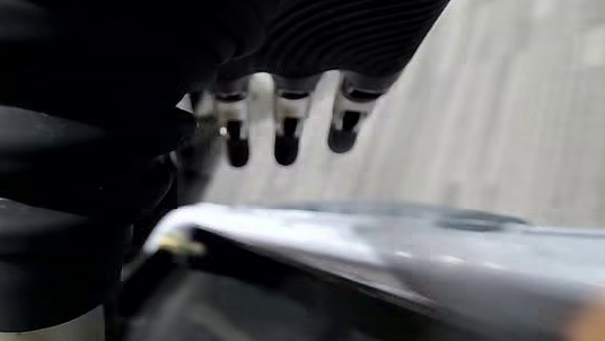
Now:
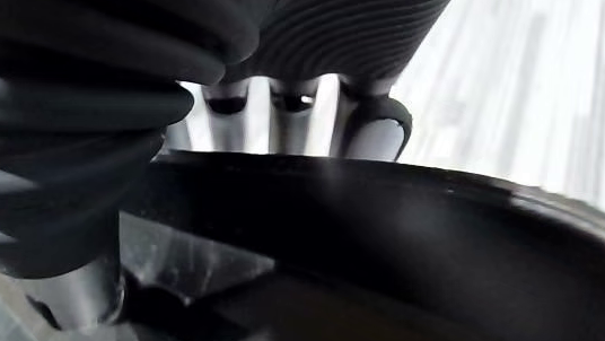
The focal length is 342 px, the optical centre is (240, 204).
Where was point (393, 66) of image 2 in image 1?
on the gripper
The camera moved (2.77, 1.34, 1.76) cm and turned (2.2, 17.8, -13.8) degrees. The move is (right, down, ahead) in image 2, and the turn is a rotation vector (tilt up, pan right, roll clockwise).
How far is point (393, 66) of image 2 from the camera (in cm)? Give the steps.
Same point in image 1: it moves with the camera, so can't triangulate
Estimated depth ≈ 8.1 cm
